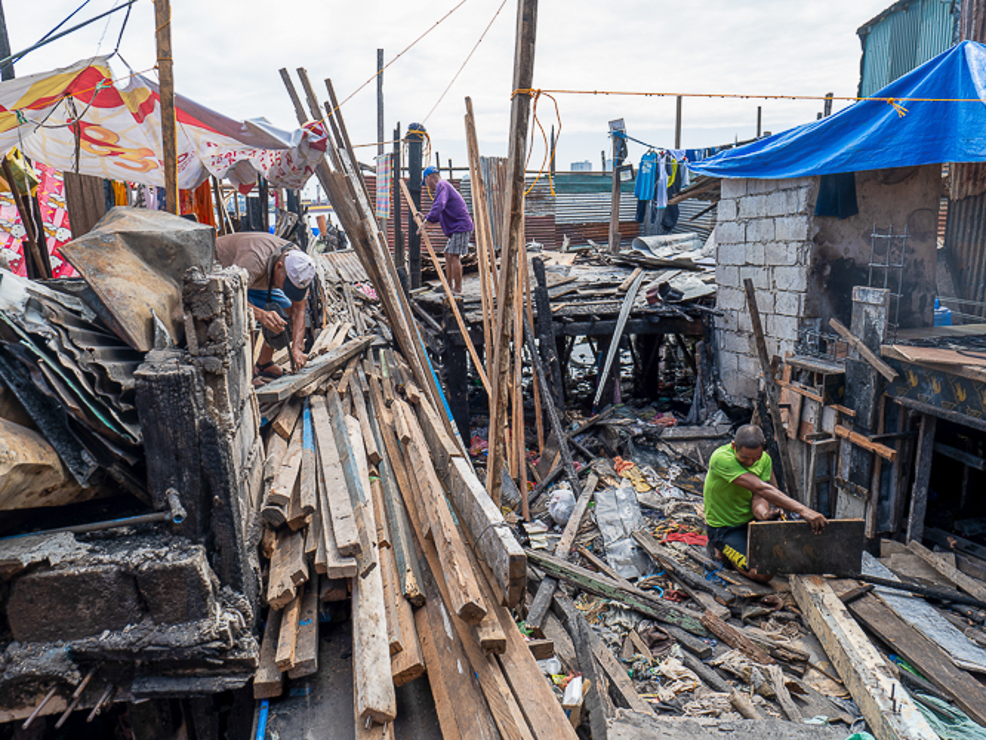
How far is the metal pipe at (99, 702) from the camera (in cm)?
271.7
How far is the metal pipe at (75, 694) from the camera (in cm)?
265.8
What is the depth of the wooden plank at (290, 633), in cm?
284.8
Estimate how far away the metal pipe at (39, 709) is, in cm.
264.6
